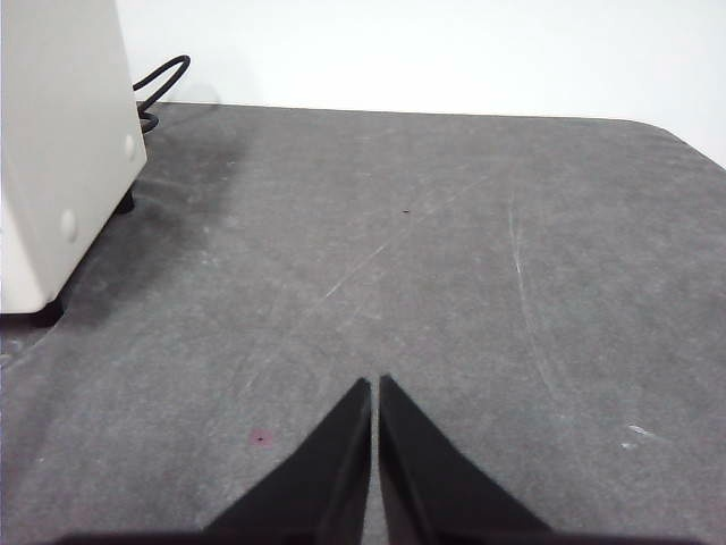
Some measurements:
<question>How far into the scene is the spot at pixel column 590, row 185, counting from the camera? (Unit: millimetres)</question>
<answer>The camera is 515 mm from the spot at pixel column 590, row 185.</answer>
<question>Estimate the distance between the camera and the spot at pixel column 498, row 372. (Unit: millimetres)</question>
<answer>The camera is 290 mm from the spot at pixel column 498, row 372.</answer>
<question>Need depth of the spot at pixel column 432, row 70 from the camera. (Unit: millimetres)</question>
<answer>Maybe 656 mm.</answer>
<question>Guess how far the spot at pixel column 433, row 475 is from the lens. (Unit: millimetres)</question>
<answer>78 mm, roughly.</answer>
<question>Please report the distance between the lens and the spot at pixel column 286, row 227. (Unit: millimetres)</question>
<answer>413 mm.</answer>
